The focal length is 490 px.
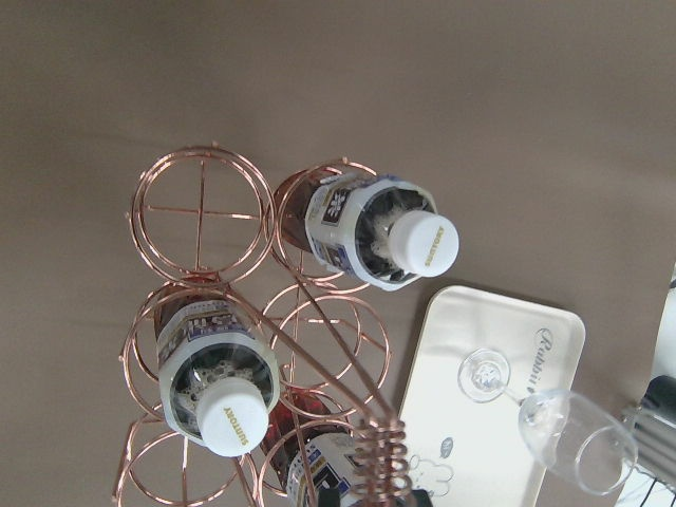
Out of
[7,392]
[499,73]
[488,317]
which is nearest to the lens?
[7,392]

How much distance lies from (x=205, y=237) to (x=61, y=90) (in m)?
0.187

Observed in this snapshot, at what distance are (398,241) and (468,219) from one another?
0.342 meters

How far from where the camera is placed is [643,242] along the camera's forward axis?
2.095ft

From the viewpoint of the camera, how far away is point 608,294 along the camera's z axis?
638 mm

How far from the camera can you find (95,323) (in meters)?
0.492

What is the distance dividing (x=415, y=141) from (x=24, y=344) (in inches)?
17.79

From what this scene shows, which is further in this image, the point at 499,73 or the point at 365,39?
the point at 499,73

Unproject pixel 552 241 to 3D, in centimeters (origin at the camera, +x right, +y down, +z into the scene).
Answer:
(26.5, -1.9, 60.7)

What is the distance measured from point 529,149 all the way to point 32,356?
1.908 ft

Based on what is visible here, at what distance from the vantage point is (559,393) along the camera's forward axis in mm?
473

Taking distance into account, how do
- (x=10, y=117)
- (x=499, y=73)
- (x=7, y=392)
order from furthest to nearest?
1. (x=499, y=73)
2. (x=7, y=392)
3. (x=10, y=117)

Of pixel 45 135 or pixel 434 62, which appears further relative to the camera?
pixel 434 62

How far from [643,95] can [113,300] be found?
66.3cm

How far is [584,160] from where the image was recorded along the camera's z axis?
601mm

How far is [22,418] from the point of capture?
0.487m

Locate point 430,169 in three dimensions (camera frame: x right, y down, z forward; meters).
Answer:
(0.104, -0.098, 0.555)

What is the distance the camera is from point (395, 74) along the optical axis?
1.736 ft

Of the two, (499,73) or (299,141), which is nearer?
(299,141)

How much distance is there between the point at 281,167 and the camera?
0.514 meters

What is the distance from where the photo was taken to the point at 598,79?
1.934 feet

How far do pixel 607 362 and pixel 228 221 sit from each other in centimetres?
52.4

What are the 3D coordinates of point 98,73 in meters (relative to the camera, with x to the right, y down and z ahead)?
(-0.225, -0.172, 0.460)
